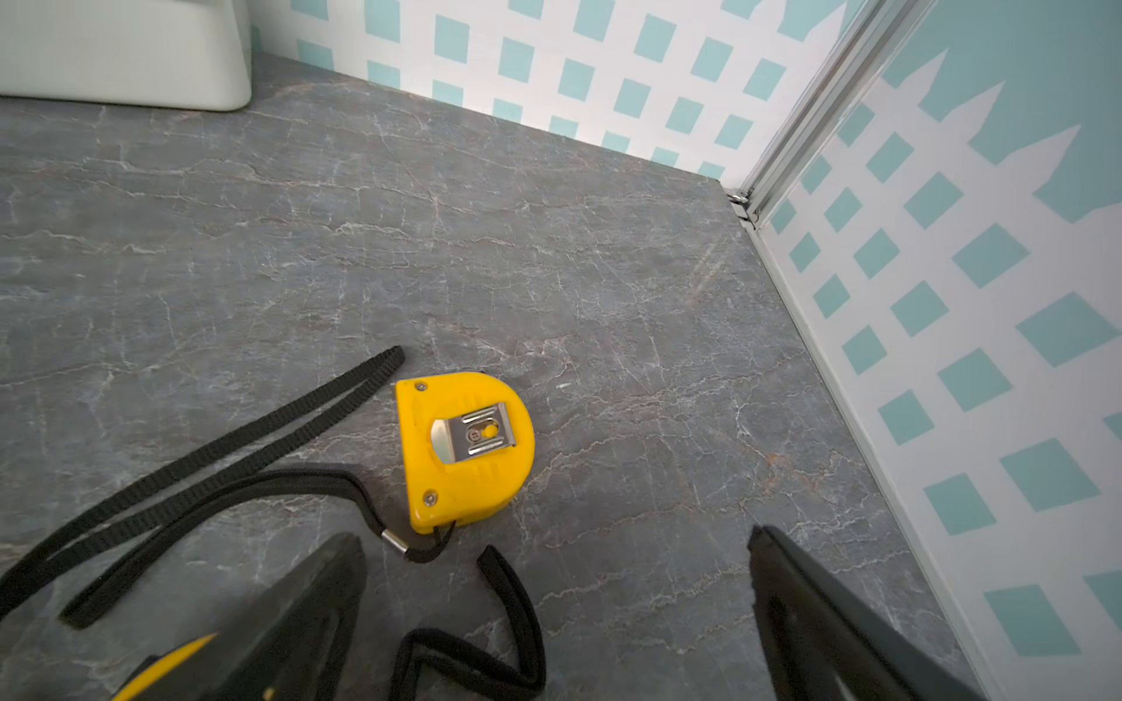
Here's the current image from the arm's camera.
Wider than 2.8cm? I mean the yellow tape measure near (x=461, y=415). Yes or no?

Yes.

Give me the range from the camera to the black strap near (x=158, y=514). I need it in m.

0.137

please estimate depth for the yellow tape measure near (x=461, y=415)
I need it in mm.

164

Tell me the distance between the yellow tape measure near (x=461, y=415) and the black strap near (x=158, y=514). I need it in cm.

10.7

